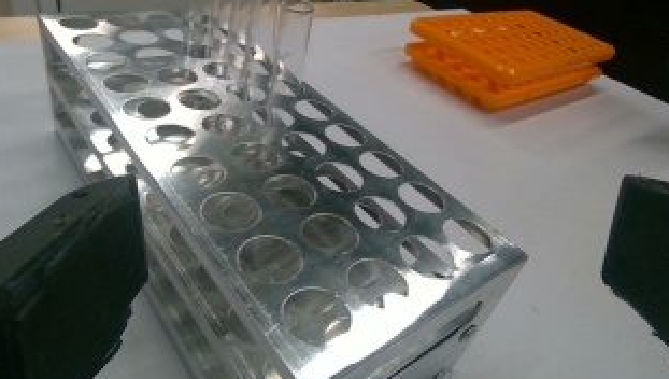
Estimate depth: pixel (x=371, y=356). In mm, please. approximately 124 mm
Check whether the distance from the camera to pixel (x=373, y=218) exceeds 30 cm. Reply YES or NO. NO
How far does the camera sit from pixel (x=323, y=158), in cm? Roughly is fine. approximately 19 cm
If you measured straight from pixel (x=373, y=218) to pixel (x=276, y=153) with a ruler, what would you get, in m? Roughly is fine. approximately 0.05 m
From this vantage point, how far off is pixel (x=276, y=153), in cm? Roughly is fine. approximately 19 cm
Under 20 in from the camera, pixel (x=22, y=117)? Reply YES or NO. YES
